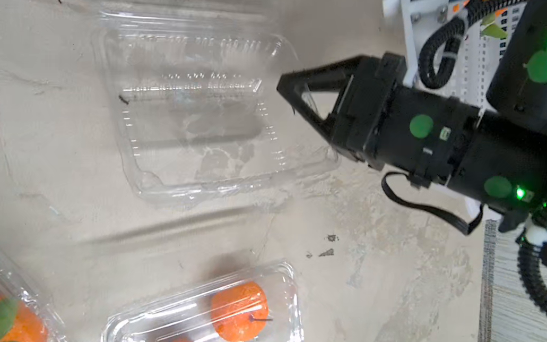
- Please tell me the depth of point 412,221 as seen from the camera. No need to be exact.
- 20 in
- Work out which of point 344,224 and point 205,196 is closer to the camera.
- point 205,196
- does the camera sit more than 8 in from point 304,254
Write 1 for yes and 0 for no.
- 1
